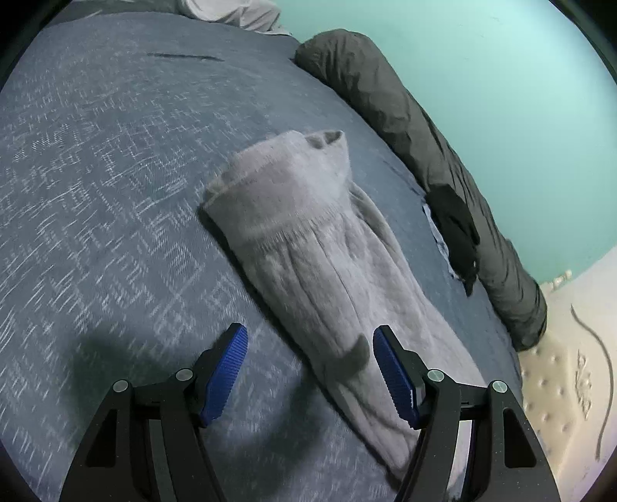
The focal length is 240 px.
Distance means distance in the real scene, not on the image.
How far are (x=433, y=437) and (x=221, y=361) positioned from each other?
0.078m

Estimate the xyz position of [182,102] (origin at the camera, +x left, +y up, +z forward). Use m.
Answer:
(0.134, 0.169, 0.181)

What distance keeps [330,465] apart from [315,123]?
0.497 meters

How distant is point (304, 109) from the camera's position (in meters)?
0.399

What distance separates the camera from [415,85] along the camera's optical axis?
28.77 inches

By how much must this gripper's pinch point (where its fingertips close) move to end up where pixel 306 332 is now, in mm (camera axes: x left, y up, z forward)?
(1, -9, 15)

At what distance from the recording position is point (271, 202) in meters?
0.135

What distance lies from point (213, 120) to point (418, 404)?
0.279 metres

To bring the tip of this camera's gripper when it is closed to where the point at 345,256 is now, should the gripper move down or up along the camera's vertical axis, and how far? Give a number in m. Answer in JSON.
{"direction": "up", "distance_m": 0.039}

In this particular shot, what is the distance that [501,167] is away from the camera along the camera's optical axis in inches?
30.40

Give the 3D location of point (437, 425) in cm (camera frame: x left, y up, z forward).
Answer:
(-3.7, -4.6, 4.8)

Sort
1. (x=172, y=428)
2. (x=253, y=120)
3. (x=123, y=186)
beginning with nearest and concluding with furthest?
(x=172, y=428)
(x=123, y=186)
(x=253, y=120)

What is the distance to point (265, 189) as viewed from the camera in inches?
5.24

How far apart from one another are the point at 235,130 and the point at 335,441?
12.08 inches

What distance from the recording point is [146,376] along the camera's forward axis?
0.087 metres

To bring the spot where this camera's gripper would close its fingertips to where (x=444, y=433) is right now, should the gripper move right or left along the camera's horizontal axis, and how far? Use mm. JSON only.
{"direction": "right", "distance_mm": 38}

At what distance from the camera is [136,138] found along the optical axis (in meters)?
0.130

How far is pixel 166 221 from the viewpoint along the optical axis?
12.9cm

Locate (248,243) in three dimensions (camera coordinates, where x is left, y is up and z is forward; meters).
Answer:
(0.037, 0.012, 0.140)

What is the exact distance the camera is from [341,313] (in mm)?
142

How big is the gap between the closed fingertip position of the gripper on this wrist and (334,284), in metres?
0.029

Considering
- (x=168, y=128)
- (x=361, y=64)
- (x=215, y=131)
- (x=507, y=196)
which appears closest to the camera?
(x=168, y=128)

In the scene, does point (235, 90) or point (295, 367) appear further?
point (235, 90)

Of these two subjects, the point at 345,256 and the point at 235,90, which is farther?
the point at 235,90

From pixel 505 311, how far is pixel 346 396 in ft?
3.760

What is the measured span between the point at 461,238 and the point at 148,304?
71.4cm

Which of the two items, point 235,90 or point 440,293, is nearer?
point 235,90
